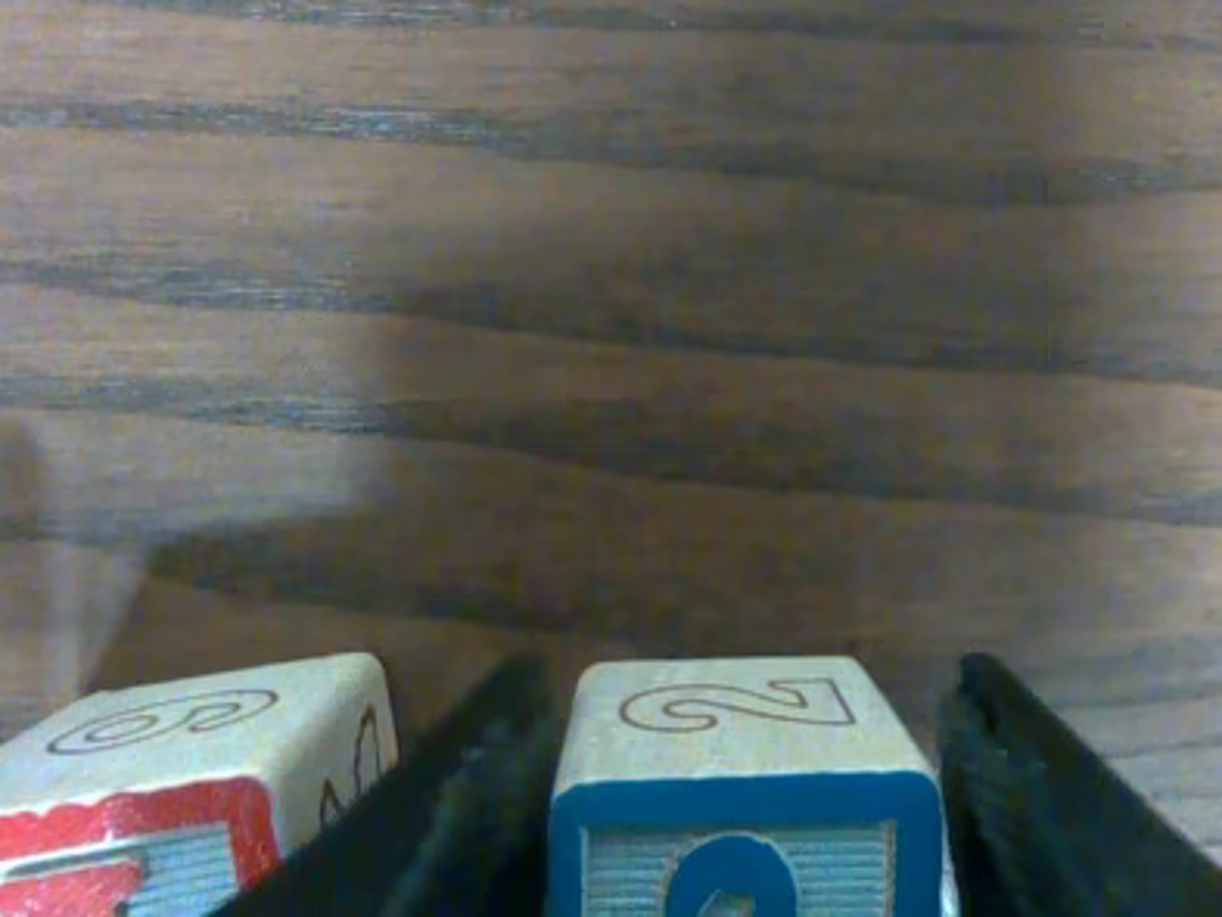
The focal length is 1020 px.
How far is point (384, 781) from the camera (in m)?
0.070
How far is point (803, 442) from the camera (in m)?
0.105
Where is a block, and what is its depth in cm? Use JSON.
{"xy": [744, 778], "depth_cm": 7.4}
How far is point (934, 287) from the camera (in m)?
0.106
